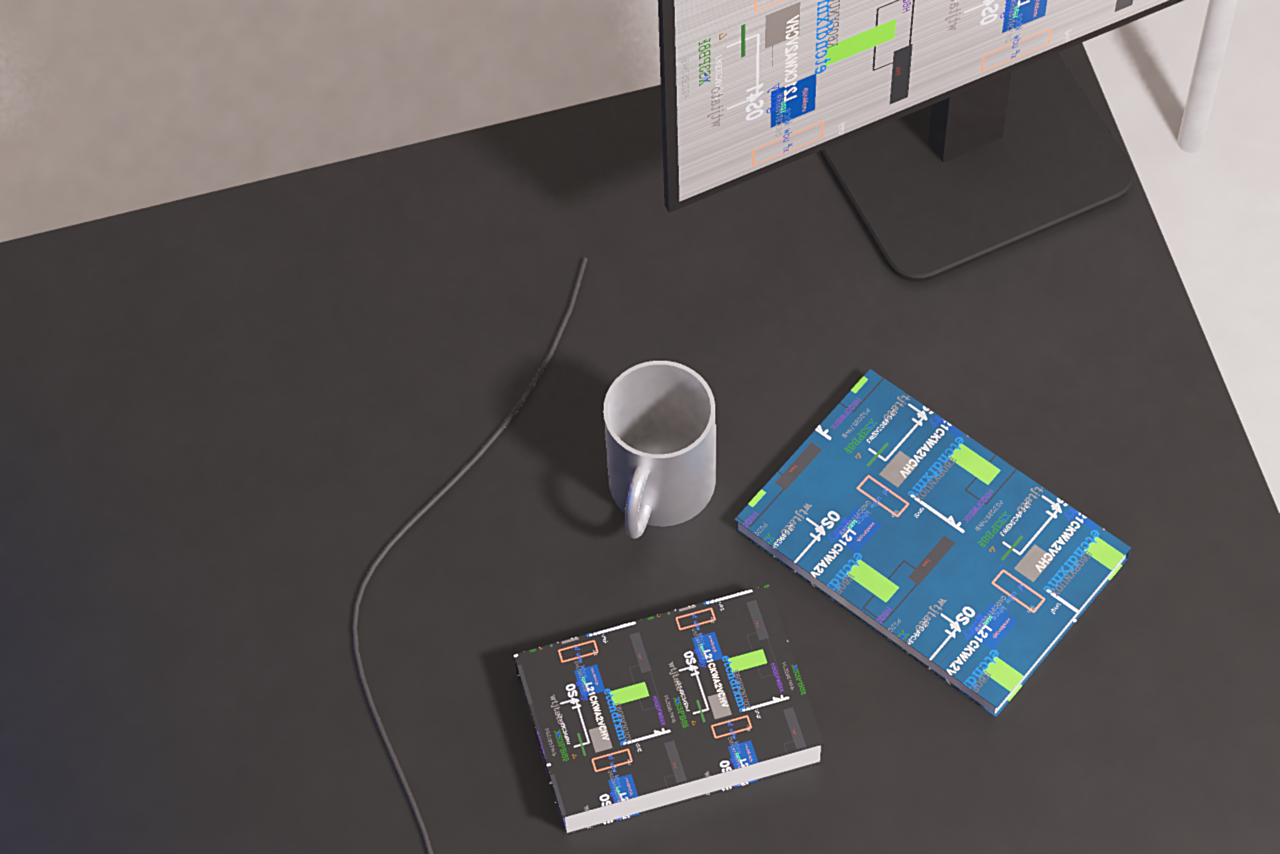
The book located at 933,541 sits 235 cm from the camera.
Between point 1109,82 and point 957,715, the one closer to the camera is point 957,715.
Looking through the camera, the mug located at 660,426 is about 241 cm away.
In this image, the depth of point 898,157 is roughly 253 cm.
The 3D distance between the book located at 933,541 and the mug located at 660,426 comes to 23 cm.
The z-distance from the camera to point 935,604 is 233 cm.
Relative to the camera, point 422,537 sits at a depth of 239 cm.
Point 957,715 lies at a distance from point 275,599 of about 52 cm.
